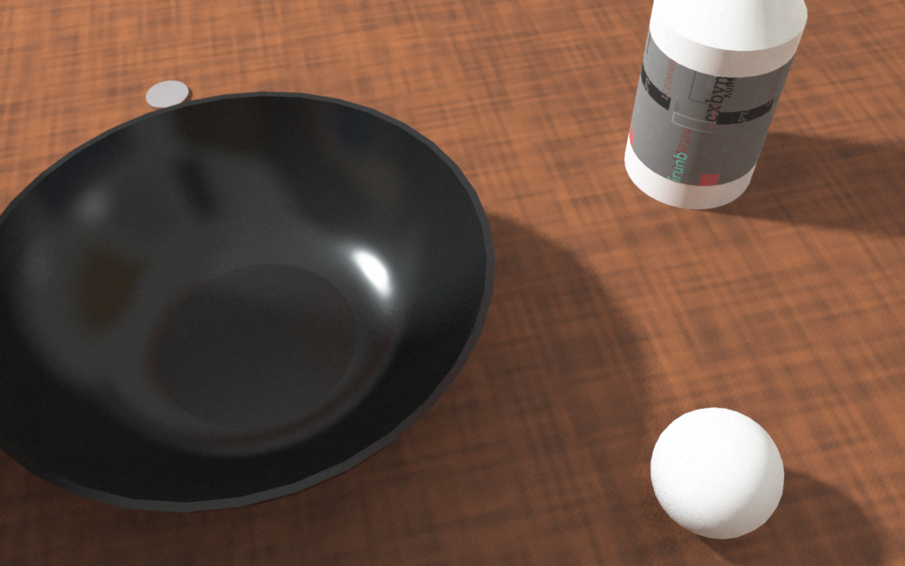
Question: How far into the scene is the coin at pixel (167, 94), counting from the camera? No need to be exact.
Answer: 45 centimeters

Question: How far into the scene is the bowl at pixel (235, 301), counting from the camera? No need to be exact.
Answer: 36 centimeters

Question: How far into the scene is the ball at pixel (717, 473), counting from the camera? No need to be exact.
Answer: 27 centimeters

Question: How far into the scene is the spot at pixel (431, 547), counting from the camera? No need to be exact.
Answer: 30 centimeters

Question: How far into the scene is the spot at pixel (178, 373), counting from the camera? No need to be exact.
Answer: 34 centimeters

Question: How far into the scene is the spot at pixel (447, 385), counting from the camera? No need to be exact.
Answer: 28 centimeters

